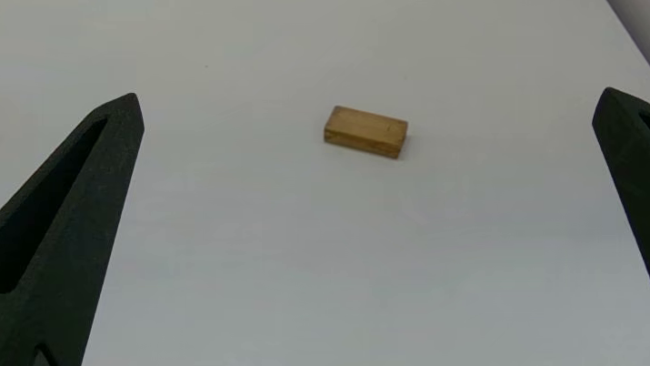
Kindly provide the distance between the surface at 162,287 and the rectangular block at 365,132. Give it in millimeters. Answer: 177
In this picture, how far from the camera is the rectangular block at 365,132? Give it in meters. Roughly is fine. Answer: 0.43
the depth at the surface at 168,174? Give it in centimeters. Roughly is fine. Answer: 42
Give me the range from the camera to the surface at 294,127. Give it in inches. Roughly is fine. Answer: 18
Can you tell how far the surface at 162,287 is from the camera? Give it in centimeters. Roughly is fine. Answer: 35
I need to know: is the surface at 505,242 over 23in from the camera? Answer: No.
